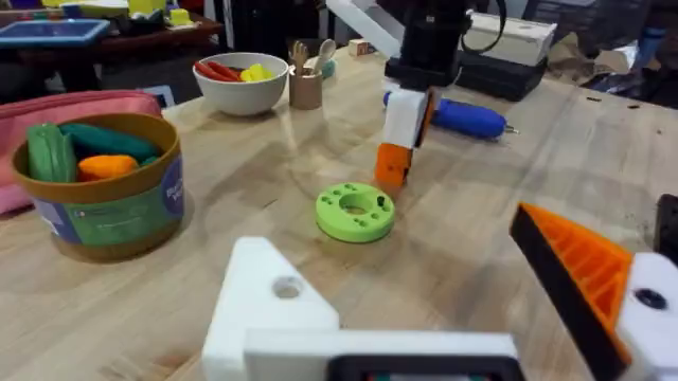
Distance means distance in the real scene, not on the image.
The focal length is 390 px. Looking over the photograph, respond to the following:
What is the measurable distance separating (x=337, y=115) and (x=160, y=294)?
0.42 meters

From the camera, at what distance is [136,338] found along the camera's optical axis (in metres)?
0.31

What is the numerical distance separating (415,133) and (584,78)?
1.37m

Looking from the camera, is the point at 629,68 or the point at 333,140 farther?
the point at 629,68

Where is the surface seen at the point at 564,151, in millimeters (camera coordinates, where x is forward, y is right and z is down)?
(600, 355, -66)

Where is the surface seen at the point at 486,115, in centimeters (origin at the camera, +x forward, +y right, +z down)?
(59.6, 23.3, -12.1)

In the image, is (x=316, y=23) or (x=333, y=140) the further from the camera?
(x=316, y=23)

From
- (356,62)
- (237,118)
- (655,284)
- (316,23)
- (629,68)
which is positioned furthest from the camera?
(316,23)

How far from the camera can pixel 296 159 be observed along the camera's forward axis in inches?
21.42

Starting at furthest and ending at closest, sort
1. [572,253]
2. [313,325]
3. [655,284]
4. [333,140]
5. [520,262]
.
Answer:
[333,140] → [520,262] → [572,253] → [655,284] → [313,325]

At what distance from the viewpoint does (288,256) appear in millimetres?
391

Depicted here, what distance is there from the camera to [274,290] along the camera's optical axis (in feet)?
0.44

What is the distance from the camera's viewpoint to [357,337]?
10.3cm

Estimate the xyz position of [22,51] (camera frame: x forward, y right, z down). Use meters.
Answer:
(1.159, -0.941, -0.430)

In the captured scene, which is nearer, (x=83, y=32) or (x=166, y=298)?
(x=166, y=298)

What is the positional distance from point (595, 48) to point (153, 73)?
10.448 ft

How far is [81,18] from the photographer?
1.46 m

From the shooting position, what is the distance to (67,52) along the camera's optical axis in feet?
3.95

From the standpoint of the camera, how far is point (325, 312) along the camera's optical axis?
12.2 cm

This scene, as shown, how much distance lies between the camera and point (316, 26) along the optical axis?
2.38 m

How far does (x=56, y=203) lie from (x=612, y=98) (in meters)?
0.96

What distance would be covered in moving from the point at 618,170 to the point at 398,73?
15.93 inches

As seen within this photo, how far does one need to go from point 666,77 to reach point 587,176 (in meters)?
1.24
